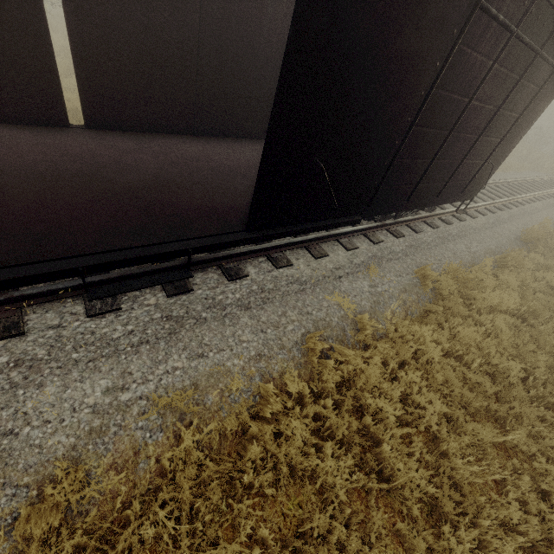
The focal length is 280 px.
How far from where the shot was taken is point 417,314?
6.28 m

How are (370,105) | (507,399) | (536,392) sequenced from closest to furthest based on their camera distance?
(370,105), (507,399), (536,392)

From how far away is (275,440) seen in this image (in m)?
3.58

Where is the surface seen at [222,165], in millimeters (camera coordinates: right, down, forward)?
(-1003, -2061, 5133)

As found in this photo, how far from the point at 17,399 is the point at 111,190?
8.63 ft

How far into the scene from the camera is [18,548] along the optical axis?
2.47 metres

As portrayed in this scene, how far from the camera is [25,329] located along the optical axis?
11.0 feet

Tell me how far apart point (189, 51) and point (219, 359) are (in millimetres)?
5267

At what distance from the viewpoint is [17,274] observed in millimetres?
2422

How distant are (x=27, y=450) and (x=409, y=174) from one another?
6617mm

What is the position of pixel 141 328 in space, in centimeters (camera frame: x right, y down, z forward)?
(-187, 71, 381)

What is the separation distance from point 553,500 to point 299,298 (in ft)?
15.1

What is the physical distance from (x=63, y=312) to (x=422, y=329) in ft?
19.5

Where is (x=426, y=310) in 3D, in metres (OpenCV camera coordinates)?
(3.46, 0.77, 6.41)

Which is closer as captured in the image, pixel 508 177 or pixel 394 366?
pixel 394 366

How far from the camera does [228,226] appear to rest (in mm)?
3777

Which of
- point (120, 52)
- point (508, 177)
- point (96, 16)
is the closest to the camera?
point (96, 16)

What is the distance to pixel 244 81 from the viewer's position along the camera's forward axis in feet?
18.6

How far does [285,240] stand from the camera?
5770mm

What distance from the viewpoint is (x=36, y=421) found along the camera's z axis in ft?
9.37

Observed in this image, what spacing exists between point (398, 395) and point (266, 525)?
263 cm

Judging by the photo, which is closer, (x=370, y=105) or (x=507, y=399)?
(x=370, y=105)

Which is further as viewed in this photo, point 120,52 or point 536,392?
point 536,392
